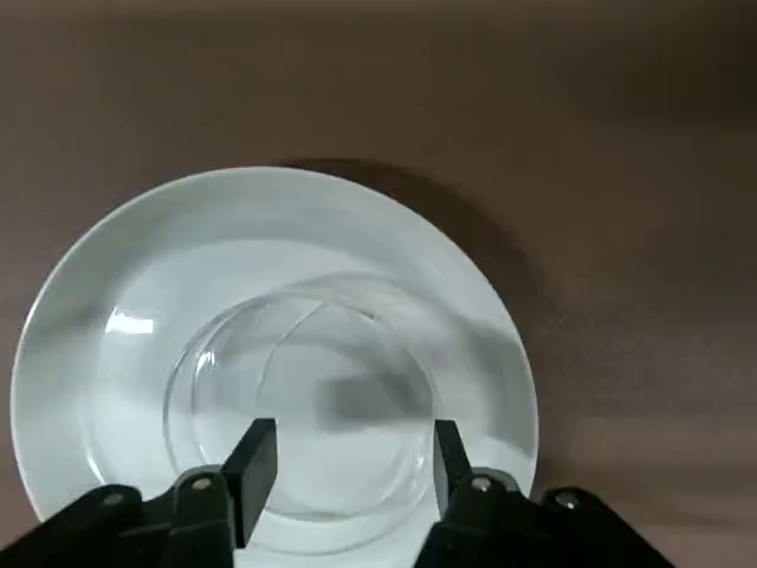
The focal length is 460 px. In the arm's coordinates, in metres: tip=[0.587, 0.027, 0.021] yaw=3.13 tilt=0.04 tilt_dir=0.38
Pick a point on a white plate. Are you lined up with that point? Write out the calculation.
White plate: pixel (211, 241)
Spot straight below the gripper: (361, 416)
Error right in the image ≈ -0.053 m
Error up in the image ≈ 0.066 m
Image right, in the arm's axes = (cos(yaw), sin(yaw)) = (cos(3.13), sin(3.13)) = (-1.000, 0.012)
Image up, in the arm's axes = (-sin(yaw), cos(yaw)) = (-0.012, -1.000)
Move = error right × image right + error up × image up = -0.053 × (-1.000, 0.012) + 0.066 × (-0.012, -1.000) = (0.052, -0.067) m
Goal = tip + move = (0.587, 0.027) + (0.052, -0.067) = (0.639, -0.040) m
Distance to move = √(0.052² + (-0.067)²) = 0.085 m
Lined up (within 0.02 m)? 0.085 ≥ 0.02, so no
